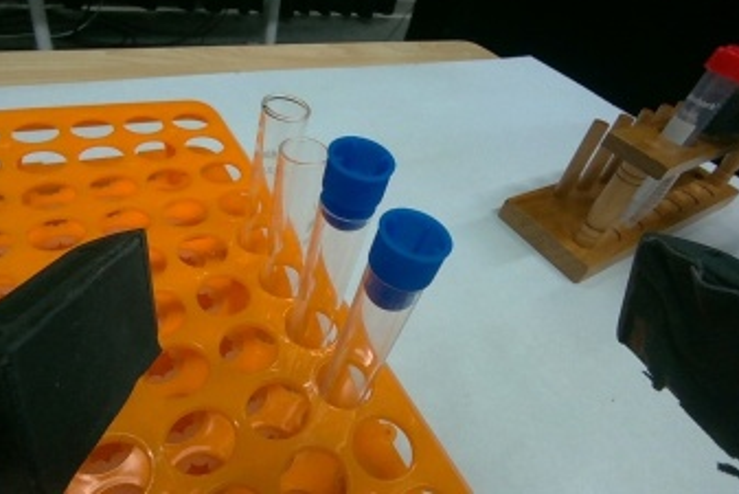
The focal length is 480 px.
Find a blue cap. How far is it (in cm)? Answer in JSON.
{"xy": [360, 161], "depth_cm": 11.4}
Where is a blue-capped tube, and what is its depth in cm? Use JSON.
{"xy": [411, 247], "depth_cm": 10.1}
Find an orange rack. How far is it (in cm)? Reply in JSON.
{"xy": [42, 178], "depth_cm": 18.5}
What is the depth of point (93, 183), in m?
0.190
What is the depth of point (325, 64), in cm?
49.2
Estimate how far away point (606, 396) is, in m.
0.226
